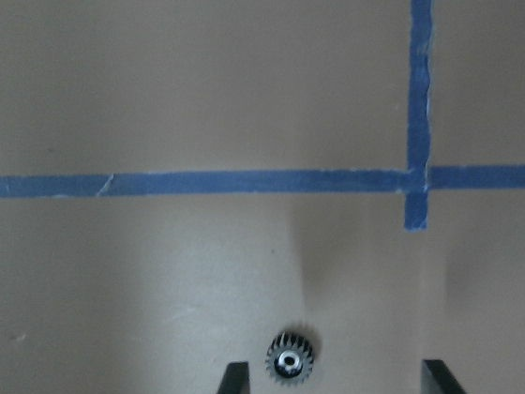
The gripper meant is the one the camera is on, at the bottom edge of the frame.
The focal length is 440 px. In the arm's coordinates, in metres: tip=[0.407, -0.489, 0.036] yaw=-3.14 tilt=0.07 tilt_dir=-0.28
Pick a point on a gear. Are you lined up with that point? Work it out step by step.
Gear: pixel (291, 358)
Where the gripper would land: (334, 341)
Error right in the image ≈ -0.020 m
Error up in the image ≈ -0.008 m
Image right, in the arm's axes = (cos(yaw), sin(yaw)) = (cos(-3.14), sin(-3.14)) = (-1.000, -0.002)
Image up, in the arm's axes = (-sin(yaw), cos(yaw)) = (0.002, -1.000)
Move = error right × image right + error up × image up = -0.020 × (-1.000, -0.002) + (-0.008) × (0.002, -1.000) = (0.020, 0.008) m
Goal = tip + move = (0.407, -0.489) + (0.020, 0.008) = (0.427, -0.481) m
Distance to move = √(0.020² + 0.008²) = 0.022 m
Lined up (within 0.02 m)? 0.022 ≥ 0.02, so no
